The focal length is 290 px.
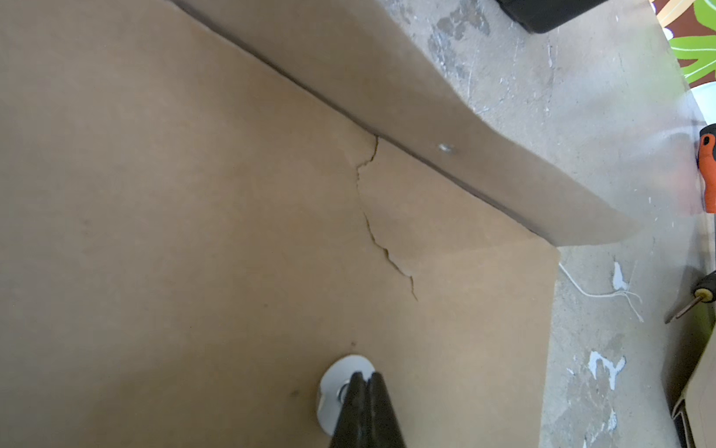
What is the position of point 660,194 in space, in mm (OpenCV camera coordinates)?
(314, -28, 291)

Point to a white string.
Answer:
(595, 295)

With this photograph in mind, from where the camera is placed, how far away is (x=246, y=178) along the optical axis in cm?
8.9

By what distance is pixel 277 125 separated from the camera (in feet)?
0.31

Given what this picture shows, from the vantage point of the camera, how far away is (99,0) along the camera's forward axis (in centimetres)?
7.7

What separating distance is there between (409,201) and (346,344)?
56mm

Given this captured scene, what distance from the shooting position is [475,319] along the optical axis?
135 millimetres

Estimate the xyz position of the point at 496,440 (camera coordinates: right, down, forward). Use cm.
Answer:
(6.6, 9.6, 13.6)

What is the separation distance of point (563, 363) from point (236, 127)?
0.694 ft

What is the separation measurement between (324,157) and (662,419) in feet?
1.21

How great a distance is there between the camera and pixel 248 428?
8.5 cm

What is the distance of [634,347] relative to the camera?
0.754 ft

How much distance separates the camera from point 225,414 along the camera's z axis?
0.08m

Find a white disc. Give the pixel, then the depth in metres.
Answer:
(331,390), 0.097 metres

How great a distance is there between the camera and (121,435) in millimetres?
72

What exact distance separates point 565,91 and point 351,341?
8.66 inches

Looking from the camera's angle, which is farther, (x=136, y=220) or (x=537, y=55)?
(x=537, y=55)

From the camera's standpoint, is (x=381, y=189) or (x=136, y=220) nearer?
(x=136, y=220)

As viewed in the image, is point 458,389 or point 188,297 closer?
point 188,297
